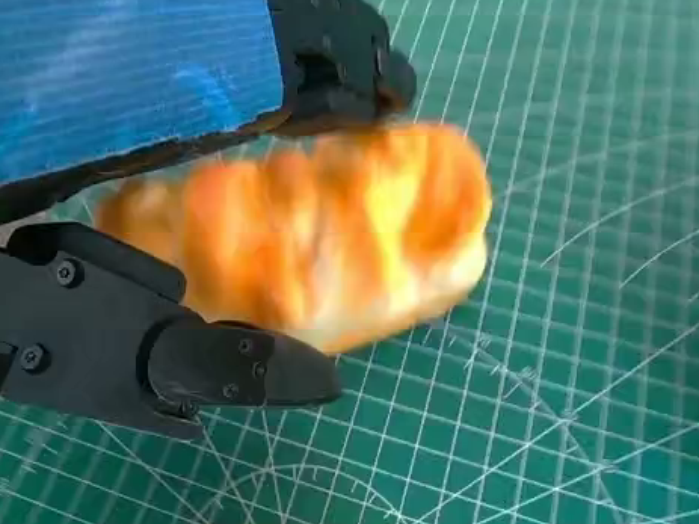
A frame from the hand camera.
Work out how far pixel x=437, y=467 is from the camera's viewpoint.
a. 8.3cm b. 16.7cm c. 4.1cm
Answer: b
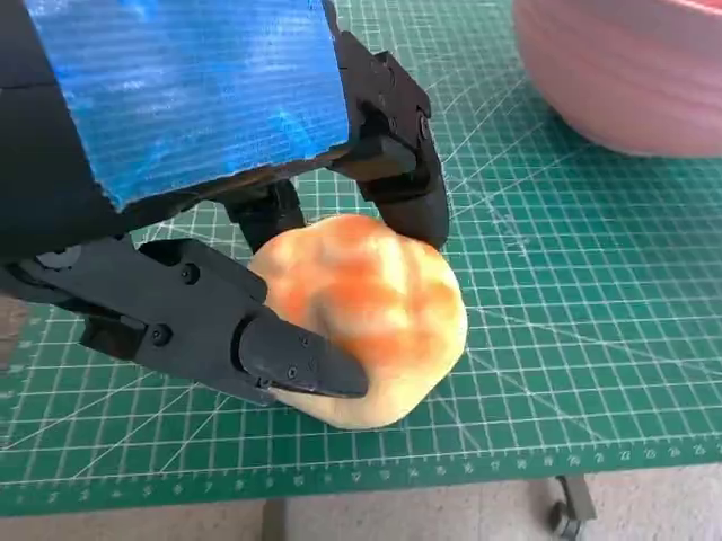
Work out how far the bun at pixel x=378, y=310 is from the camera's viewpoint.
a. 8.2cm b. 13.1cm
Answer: b
